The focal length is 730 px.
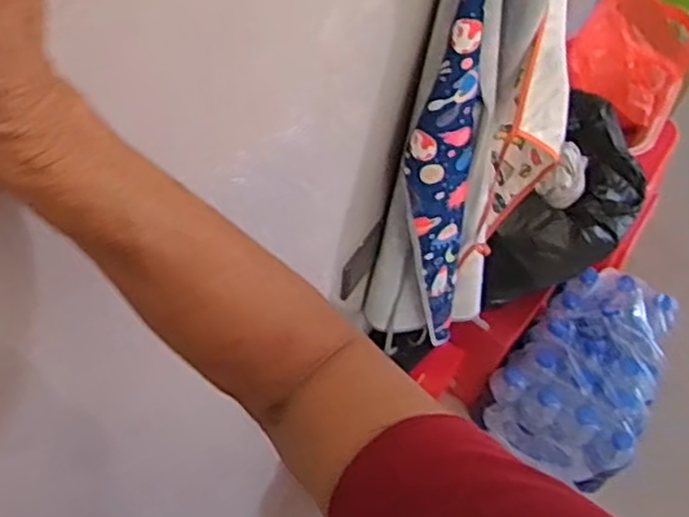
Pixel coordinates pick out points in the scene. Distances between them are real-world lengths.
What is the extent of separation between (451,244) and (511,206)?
0.388 feet

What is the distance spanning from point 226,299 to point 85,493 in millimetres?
1122

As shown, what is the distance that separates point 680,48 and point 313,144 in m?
0.993

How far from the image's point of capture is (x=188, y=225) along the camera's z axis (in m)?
0.315

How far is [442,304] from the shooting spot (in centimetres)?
103.1

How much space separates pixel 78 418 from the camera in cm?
131.0

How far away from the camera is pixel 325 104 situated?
30.11 inches

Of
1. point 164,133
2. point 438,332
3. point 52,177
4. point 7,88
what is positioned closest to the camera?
point 7,88

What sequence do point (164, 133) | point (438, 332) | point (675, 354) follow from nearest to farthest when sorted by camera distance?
point (164, 133)
point (438, 332)
point (675, 354)

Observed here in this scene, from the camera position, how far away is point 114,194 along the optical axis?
0.275 metres

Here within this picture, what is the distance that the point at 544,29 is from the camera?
0.700 metres

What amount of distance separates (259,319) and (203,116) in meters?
0.497

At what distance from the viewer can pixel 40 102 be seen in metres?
0.250

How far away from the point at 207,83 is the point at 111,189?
52.1 centimetres

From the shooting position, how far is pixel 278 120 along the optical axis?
30.84 inches

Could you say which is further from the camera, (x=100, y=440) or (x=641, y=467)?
(x=641, y=467)

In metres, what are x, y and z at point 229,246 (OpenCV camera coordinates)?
(-0.053, -0.006, 0.332)

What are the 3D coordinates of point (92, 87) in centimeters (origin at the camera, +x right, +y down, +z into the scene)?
(-27.1, -18.4, 75.5)

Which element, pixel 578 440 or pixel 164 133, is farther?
pixel 578 440

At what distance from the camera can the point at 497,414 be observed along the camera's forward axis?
4.584ft

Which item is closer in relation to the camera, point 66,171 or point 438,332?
point 66,171

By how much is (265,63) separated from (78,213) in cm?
51.4

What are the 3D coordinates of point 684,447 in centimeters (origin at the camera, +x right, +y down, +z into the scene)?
(76.4, 42.6, 175.8)
